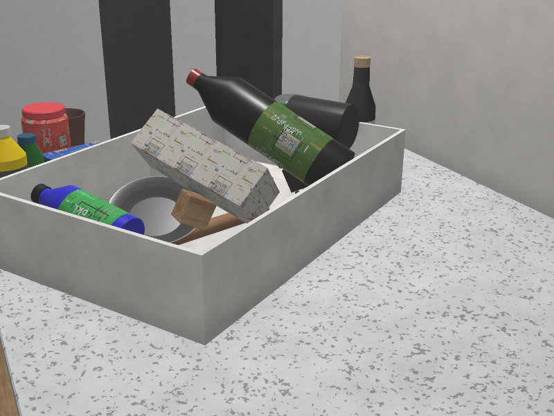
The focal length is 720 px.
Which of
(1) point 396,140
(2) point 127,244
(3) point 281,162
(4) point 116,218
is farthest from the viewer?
(1) point 396,140

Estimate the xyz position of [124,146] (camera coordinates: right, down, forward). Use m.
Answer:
(-0.264, -0.106, 1.244)

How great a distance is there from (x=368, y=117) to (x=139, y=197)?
1.545 feet

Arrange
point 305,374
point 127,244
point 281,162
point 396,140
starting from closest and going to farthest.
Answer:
1. point 305,374
2. point 127,244
3. point 281,162
4. point 396,140

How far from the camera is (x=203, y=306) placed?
2.757ft

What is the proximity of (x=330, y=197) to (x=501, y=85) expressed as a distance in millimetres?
439

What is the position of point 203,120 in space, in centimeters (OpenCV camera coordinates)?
(-14.6, -17.2, 142.3)

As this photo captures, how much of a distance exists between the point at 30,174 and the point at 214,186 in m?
0.30

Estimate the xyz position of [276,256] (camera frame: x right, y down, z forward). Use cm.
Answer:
(0.0, 6.5, 96.8)

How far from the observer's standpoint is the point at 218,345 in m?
0.86

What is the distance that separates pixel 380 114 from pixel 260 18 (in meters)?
0.88

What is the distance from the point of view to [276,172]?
4.655ft

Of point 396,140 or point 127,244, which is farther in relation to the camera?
point 396,140

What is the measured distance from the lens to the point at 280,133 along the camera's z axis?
3.799ft

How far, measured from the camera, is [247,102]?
1.18 metres

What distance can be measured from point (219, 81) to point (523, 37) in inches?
20.61

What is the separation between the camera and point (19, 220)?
977 mm

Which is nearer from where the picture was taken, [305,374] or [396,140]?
[305,374]

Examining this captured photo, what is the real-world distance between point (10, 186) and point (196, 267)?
38.9 cm

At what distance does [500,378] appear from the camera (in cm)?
80.4

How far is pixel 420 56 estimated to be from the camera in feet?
4.89

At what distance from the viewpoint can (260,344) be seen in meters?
0.86

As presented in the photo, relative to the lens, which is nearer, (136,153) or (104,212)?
(104,212)
